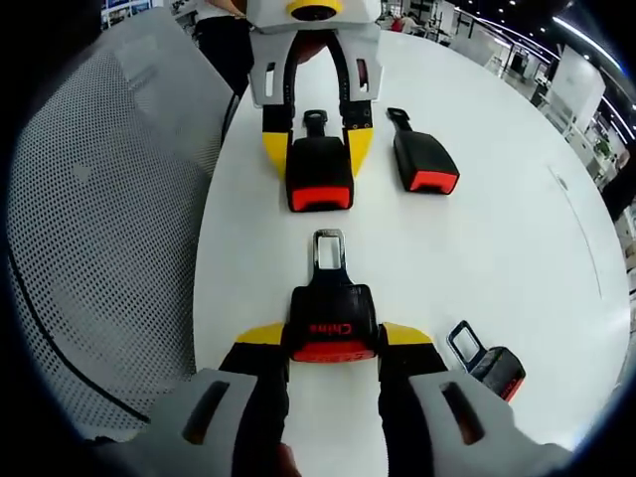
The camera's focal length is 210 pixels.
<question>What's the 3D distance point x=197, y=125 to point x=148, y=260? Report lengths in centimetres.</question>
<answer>approximately 17.5 centimetres</answer>
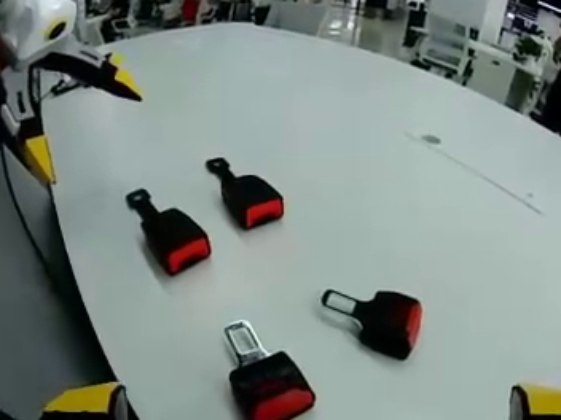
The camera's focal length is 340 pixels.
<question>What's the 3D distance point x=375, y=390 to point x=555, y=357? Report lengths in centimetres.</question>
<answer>approximately 23.2 centimetres</answer>
